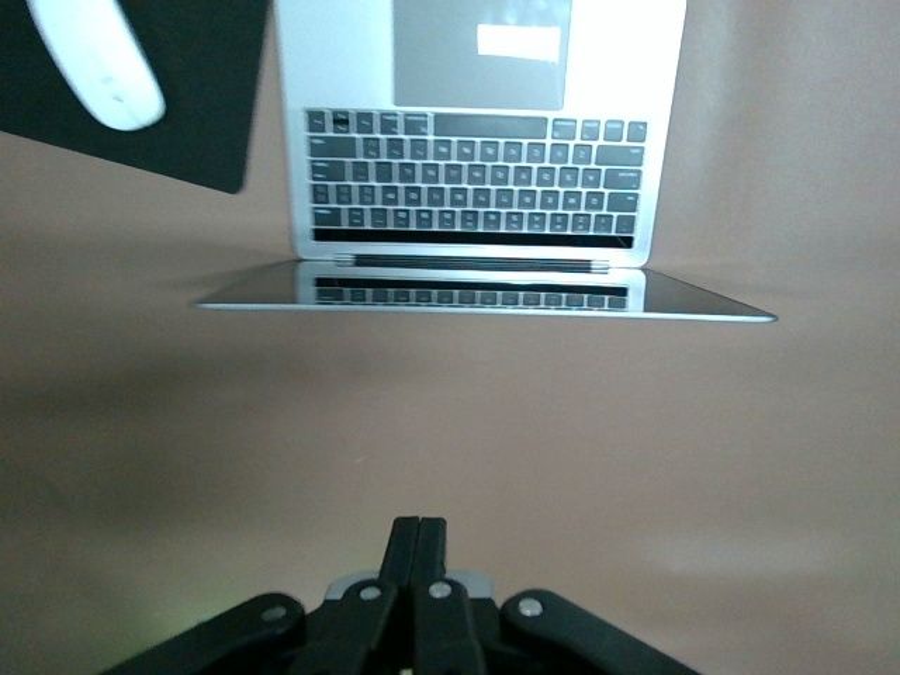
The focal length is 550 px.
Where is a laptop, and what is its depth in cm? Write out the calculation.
Pixel: (476, 141)
Opposite edges: (286, 149), (663, 158)
Apparent span = sqrt((663 - 286)**2 + (158 - 149)**2) = 377 px
Physical span ~ 30.4 cm
Distance from the camera = focal length * physical span / apparent span = 550 * 30.4 / 377 = 44.4 cm
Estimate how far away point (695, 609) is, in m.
0.615
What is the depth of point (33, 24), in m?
0.402
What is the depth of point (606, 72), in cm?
41.8
